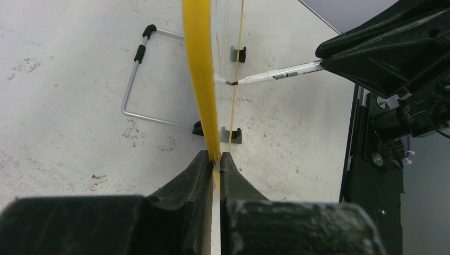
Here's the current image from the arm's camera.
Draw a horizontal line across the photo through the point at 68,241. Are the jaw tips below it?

No

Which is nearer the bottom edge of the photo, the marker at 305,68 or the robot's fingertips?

The robot's fingertips

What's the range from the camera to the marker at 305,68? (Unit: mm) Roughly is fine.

217 millimetres

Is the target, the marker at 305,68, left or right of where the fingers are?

Right

